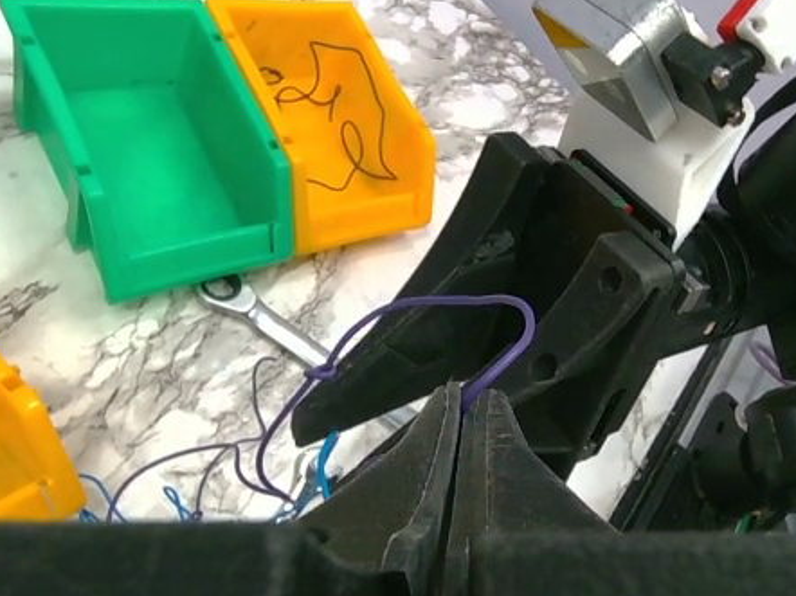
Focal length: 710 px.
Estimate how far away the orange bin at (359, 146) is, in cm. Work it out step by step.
Real size: about 18.4 cm
Edge pixels: (294, 0), (378, 234)
Size in the image = sqrt((378 - 294)^2 + (234 - 0)^2) = 249 px
Depth = focal length * real size / size in the image = 710 * 18.4 / 249 = 52.5 cm
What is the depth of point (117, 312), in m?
0.43
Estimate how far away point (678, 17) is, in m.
0.18
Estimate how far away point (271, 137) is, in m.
0.45
